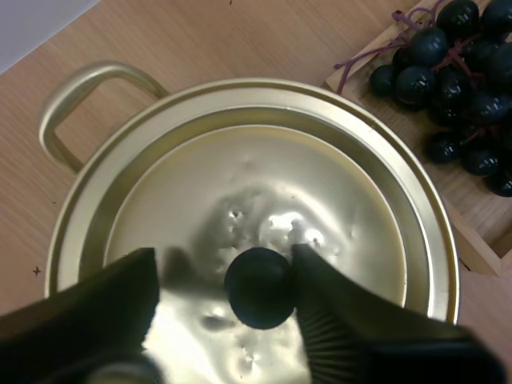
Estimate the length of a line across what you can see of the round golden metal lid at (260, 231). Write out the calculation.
Real size ≈ 16.5 cm
Endpoints: (55, 231), (450, 231)
Apparent size = 450 − 55 = 395 px
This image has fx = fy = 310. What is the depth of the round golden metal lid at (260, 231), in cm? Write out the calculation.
Distance = focal length × real size ÷ apparent size = 310 × 16.5 ÷ 395 = 12.9 cm
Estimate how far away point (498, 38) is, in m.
0.170
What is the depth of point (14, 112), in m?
0.204
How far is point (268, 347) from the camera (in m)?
0.127
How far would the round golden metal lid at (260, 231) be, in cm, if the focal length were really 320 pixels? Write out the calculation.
Distance = focal length × real size ÷ apparent size = 320 × 16.5 ÷ 395 = 13.4 cm
